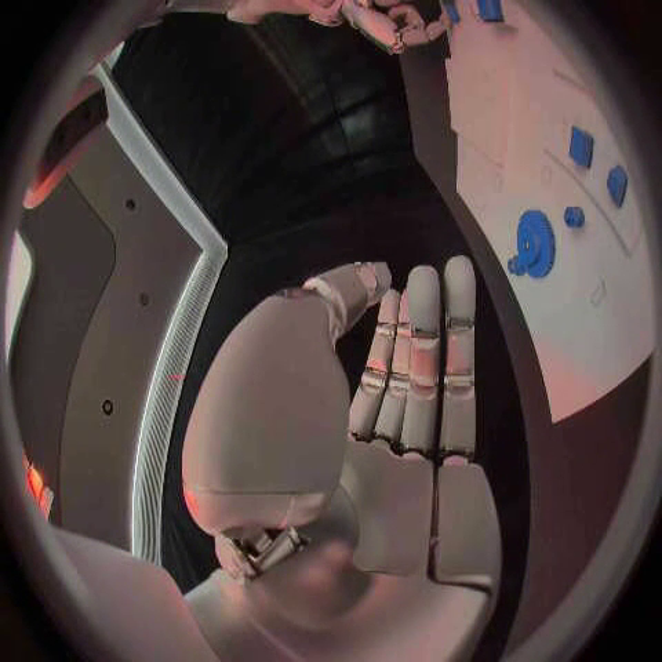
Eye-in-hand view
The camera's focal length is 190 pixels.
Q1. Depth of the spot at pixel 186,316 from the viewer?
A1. 1.26 m.

